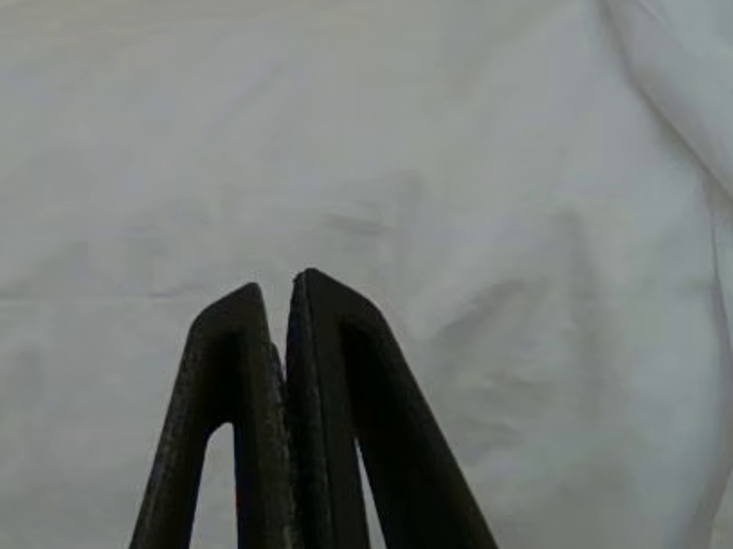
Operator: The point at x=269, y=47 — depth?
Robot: Approx. 55.2 cm
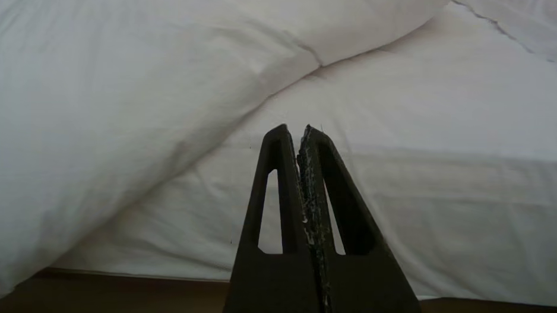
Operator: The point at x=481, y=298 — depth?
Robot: Approx. 53.9 cm
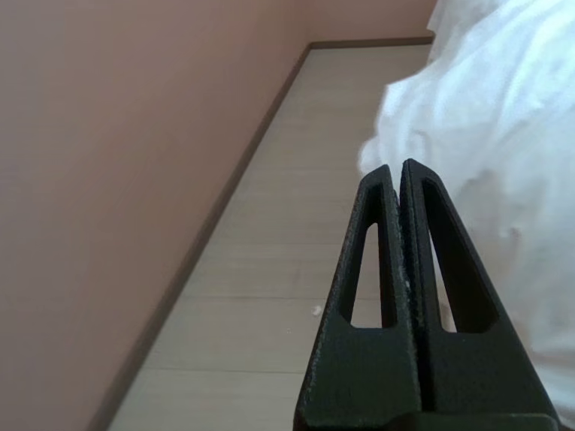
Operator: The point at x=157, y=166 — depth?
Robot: Approx. 112.1 cm
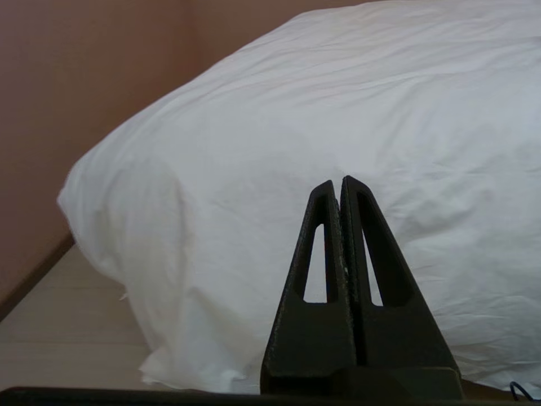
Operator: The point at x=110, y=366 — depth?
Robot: Approx. 94.9 cm
